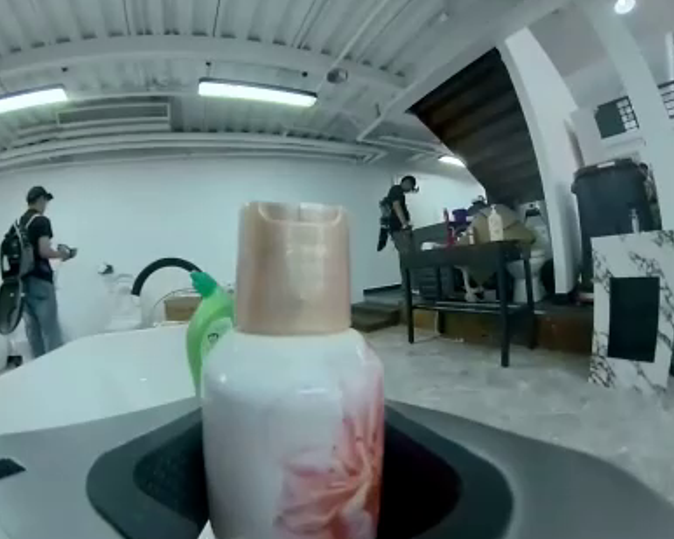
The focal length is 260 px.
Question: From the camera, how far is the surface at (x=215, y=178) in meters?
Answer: 3.05 m

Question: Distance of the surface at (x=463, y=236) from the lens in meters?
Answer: 2.32 m

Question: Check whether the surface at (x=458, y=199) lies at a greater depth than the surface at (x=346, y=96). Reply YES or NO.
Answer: YES

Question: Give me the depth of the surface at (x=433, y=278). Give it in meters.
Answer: 2.75 m

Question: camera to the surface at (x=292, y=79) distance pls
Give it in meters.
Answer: 2.38 m

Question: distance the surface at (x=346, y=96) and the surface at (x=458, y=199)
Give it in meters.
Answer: 3.58 m

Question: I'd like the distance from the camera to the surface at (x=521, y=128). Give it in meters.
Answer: 2.70 m

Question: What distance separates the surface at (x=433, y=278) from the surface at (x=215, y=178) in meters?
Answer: 2.90 m

